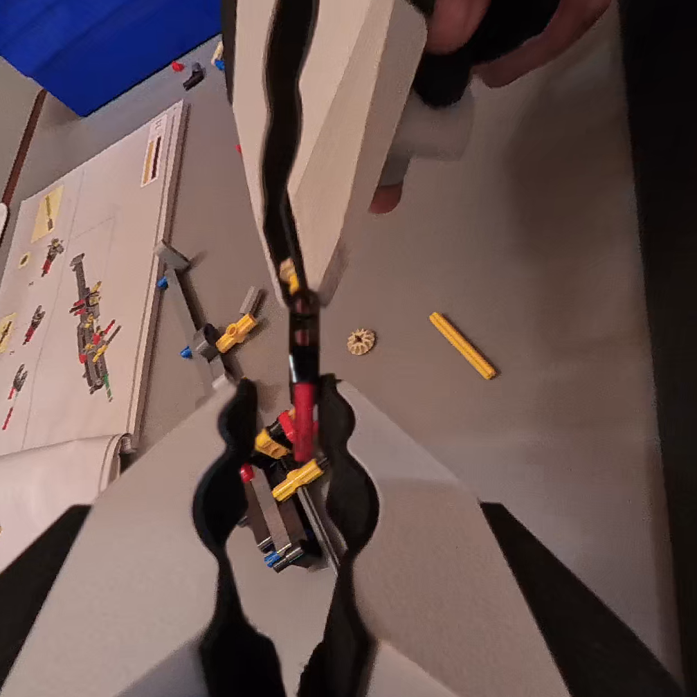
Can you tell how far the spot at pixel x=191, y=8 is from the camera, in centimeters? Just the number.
44.3
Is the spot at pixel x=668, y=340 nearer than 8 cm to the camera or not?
no
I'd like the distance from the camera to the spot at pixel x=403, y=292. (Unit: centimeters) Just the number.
26.1
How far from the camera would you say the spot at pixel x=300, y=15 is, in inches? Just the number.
6.6
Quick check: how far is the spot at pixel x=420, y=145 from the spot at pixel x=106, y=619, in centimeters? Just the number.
13.8
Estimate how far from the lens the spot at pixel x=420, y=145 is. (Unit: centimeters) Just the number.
16.2
